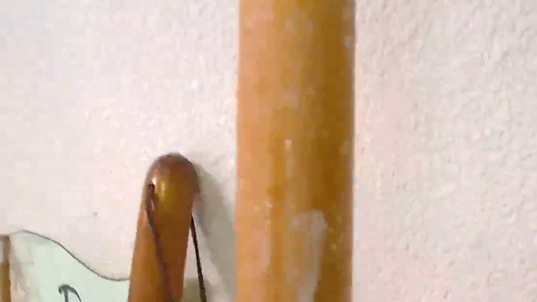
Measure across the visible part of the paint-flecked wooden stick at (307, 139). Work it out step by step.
Actual span: about 2.2 cm
Edges: (237, 138), (352, 140)
Apparent span = sqrt((352 - 237)^2 + (140 - 138)^2) = 115 px
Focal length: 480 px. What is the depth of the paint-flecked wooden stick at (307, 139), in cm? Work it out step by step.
Depth = focal length * actual span / apparent span = 480 * 2.2 / 115 = 9.2 cm
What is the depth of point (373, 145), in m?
0.25
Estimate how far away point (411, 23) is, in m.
0.22
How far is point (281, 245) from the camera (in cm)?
8.5
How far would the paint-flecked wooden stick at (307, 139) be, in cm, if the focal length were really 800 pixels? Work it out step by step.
Depth = focal length * actual span / apparent span = 800 * 2.2 / 115 = 15.3 cm
